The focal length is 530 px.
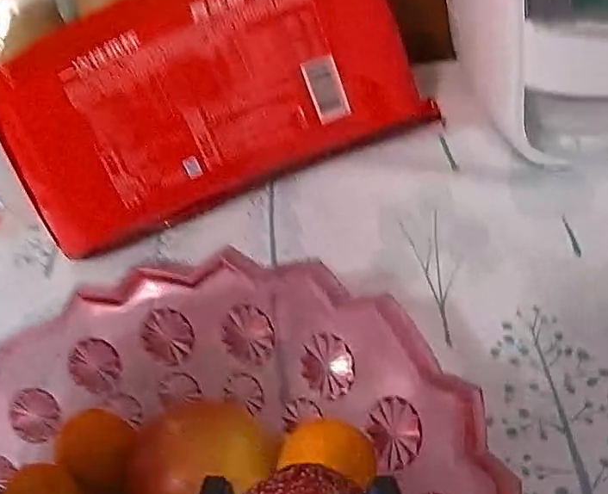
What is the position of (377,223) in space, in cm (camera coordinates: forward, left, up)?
(33.2, -4.6, 1.6)

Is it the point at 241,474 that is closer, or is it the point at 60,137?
the point at 241,474

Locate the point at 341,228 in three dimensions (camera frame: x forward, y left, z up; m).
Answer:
(0.337, -0.024, 0.012)

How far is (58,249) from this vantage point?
14.31 inches

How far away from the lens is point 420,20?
1.417ft

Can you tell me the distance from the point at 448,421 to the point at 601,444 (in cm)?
9.9

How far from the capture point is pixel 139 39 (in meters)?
0.300

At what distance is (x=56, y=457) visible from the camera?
20.8cm

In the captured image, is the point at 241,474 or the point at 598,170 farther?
the point at 598,170

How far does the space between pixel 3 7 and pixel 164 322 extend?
242 mm

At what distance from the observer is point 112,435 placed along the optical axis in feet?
0.695

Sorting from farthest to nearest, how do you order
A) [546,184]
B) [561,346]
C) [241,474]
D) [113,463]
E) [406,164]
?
[406,164] > [546,184] > [561,346] > [113,463] > [241,474]

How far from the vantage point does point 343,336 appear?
8.57 inches

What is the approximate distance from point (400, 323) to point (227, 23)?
22.0cm

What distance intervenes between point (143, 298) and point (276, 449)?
10.3 centimetres

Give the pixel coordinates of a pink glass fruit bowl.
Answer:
(427,368)

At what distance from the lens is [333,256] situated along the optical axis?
32.1cm

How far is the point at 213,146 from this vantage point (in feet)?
1.106
